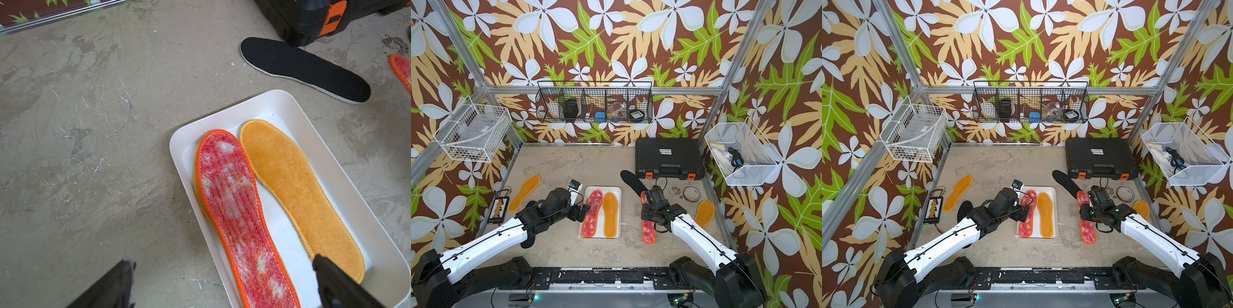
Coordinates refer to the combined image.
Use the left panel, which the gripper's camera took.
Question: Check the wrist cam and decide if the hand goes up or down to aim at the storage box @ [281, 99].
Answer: up

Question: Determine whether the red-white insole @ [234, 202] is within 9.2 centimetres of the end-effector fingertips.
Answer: no

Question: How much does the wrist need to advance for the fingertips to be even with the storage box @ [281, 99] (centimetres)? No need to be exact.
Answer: 23

